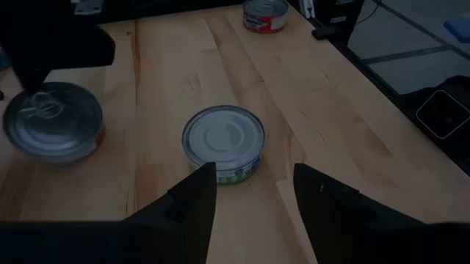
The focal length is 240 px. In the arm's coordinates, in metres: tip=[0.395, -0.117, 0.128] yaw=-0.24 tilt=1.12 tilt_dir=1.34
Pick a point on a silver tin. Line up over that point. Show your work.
Silver tin: at (224, 130)
Where the gripper would land: (251, 261)
Error right in the image ≈ -0.024 m
Error up in the image ≈ 0.116 m
Image right, in the arm's axes = (cos(yaw), sin(yaw)) = (cos(-0.24), sin(-0.24)) = (0.971, -0.238)
Image up, in the arm's axes = (-sin(yaw), cos(yaw)) = (0.238, 0.971)
Move = error right × image right + error up × image up = -0.024 × (0.971, -0.238) + 0.116 × (0.238, 0.971) = (0.004, 0.118) m
New position = tip + move = (0.395, -0.117) + (0.004, 0.118) = (0.399, 0.001) m
Length of the move = √(0.004² + 0.118²) = 0.118 m
Already lined up (within 0.02 m)? 0.118 ≥ 0.02, so no
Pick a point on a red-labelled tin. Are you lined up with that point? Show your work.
Red-labelled tin: at (265, 12)
Where the gripper would land: (251, 261)
Error right in the image ≈ 0.041 m
Error up in the image ≈ 0.396 m
Image right, in the arm's axes = (cos(yaw), sin(yaw)) = (cos(-0.24), sin(-0.24)) = (0.971, -0.238)
Image up, in the arm's axes = (-sin(yaw), cos(yaw)) = (0.238, 0.971)
Move = error right × image right + error up × image up = 0.041 × (0.971, -0.238) + 0.396 × (0.238, 0.971) = (0.134, 0.375) m
New position = tip + move = (0.395, -0.117) + (0.134, 0.375) = (0.529, 0.258) m
Length of the move = √(0.134² + 0.375²) = 0.398 m
Lined up (within 0.02 m)? 0.398 ≥ 0.02, so no
